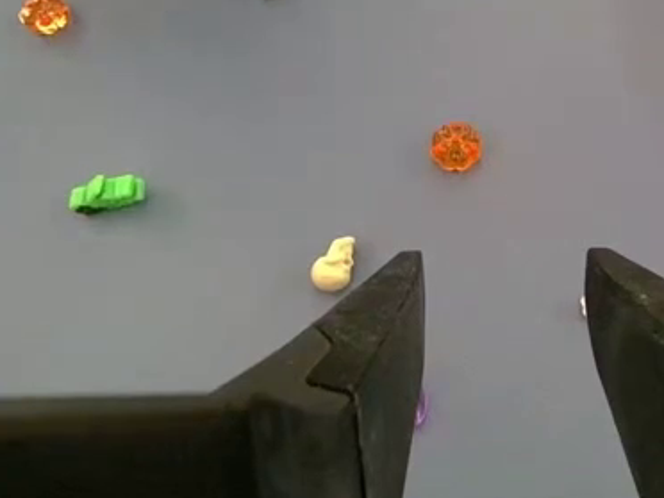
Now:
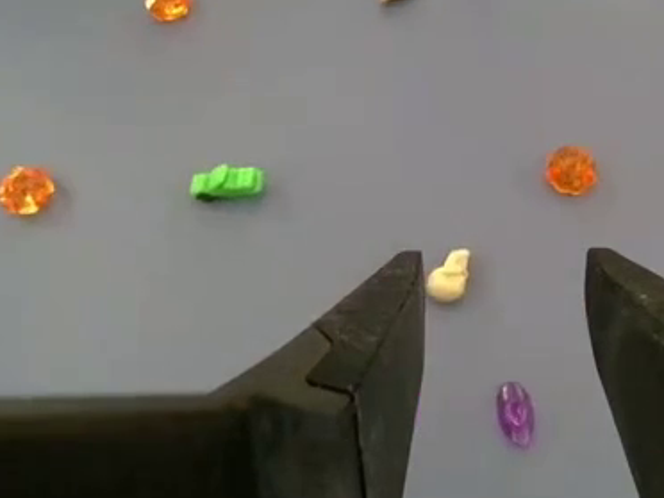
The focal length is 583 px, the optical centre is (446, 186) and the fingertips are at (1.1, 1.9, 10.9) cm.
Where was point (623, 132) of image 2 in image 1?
[509, 103]
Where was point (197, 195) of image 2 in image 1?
[77, 209]
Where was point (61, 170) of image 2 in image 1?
out of view
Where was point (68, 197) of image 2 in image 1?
out of view
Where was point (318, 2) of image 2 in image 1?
[198, 1]
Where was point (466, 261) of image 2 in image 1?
[351, 248]
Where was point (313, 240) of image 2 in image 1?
[197, 243]
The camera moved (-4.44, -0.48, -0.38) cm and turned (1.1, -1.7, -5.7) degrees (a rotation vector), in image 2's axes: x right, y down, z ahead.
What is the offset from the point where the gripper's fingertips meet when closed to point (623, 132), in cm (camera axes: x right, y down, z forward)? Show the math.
Match in image 1: (509, 103)
Lens distortion: small
Corrected for the turn = (509, 103) rotated by (-1.1, 1.7, 5.7) degrees = (534, 122)
Disparity in x = 534 − 623 = -89 px
Pixels from centre = 534 − 446 = 88 px
Depth = (focal length × move right − pixels from centre × move ahead) ÷ disparity = (583 × (-4.44) − 88 × (-0.38)) ÷ (-89) = (-2588.52 − (-33.44)) ÷ (-89) = -2555.08 ÷ (-89) = 28.7 cm
Right of the camera = (x − centre x) × depth ÷ focal length = (623 − 446) × 28.7 ÷ 583 = 8.7 cm
Down from the camera = (y − centre y) × depth ÷ focal length = (132 − 186) × 28.7 ÷ 583 = -2.7 cm
Offset = (right, down, depth) − fingertips = (8.7, -2.7, 28.7) − (1.1, 1.9, 10.9) = (7.6, -4.6, 17.8) cm
Would closing now pinch that exact spot? no
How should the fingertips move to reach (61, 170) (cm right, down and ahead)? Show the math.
Match in image 1: out of view, so can't triangulate
Depth ≈ 28.5 cm
Right of the camera ≈ -19.1 cm
Down from the camera ≈ -0.8 cm
Offset = (right, down, depth) − fingertips = (-19.1, -0.8, 28.5) − (1.1, 1.9, 10.9) = (-20.2, -2.7, 17.6) cm
Would closing now pinch that exact spot? no
